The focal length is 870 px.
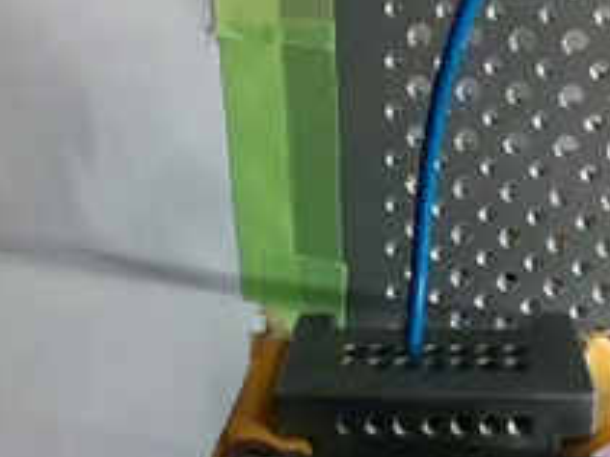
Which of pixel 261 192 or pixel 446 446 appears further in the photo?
pixel 261 192

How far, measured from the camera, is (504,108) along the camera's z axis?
13.12 inches

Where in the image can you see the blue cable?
[435, 140]

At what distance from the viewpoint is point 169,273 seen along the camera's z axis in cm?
41.9

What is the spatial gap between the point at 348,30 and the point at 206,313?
0.15m

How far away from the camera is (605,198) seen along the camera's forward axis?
1.090ft

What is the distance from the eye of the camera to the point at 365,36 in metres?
0.34

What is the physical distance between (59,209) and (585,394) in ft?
1.18

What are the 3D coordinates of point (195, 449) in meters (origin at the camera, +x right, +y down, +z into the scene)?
(-0.056, 0.113, 0.455)

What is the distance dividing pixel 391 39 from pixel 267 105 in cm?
6.2

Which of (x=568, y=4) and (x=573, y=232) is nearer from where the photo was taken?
(x=568, y=4)

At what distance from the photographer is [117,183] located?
1.349 feet

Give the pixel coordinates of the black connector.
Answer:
[432, 380]

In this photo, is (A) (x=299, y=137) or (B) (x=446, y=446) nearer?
(B) (x=446, y=446)

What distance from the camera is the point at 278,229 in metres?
0.39

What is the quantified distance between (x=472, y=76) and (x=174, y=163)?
0.460 ft

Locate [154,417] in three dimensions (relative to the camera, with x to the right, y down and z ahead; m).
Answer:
(-0.076, 0.097, 0.458)

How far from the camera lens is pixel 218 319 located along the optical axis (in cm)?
41.8

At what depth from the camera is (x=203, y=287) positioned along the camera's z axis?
415mm
